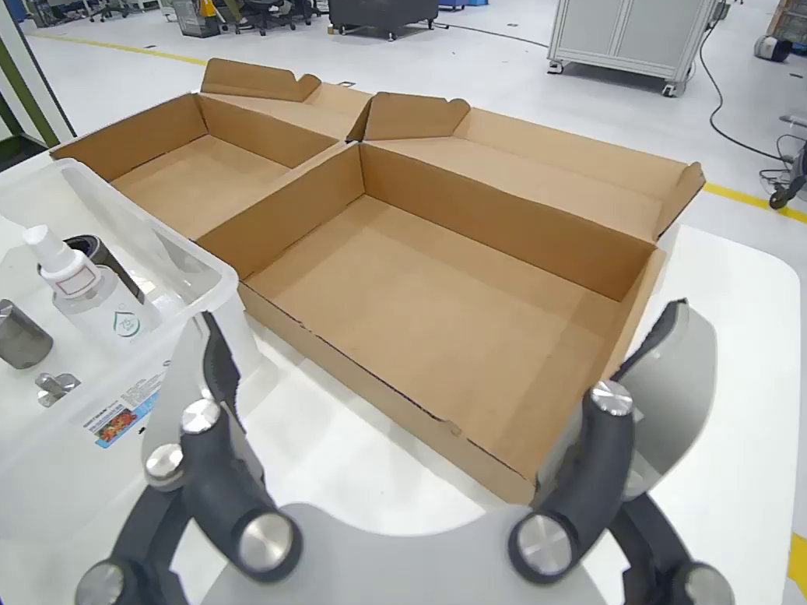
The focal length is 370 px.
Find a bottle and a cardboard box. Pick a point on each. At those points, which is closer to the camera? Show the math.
Bottle: pixel (90, 295), depth ≈ 23.5 cm
Cardboard box: pixel (464, 264), depth ≈ 37.7 cm
Depths: 23.5 < 37.7
Answer: bottle
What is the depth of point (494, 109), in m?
2.26
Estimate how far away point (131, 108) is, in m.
2.40
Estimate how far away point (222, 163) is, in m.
0.53
